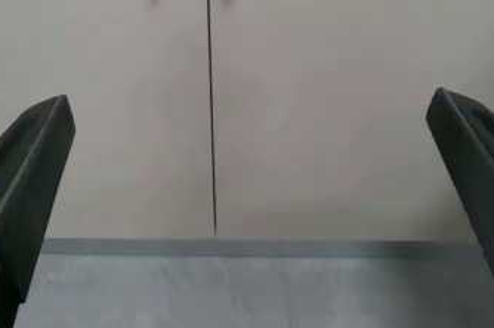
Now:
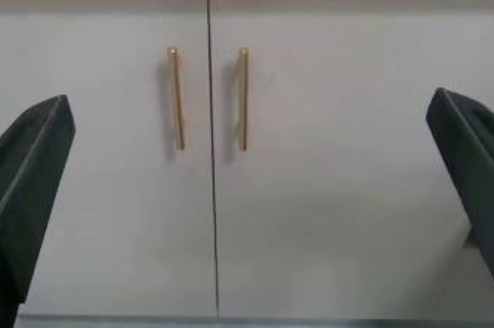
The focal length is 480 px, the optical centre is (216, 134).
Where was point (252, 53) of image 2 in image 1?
out of view
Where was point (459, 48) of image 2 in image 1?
out of view
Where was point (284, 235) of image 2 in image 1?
[295, 118]
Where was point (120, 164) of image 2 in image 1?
[93, 10]
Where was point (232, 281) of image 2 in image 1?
[233, 187]
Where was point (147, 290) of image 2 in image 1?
[131, 200]
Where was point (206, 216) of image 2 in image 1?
[200, 89]
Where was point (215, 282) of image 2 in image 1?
[211, 190]
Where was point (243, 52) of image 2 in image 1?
out of view
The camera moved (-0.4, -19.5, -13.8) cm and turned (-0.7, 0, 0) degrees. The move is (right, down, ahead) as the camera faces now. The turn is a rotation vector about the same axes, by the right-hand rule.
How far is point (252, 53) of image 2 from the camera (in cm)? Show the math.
Same point in image 1: out of view, so can't triangulate
Depth ≈ 57.1 cm
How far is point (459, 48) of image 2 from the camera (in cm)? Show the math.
Same point in image 1: out of view, so can't triangulate
Depth ≈ 56.2 cm
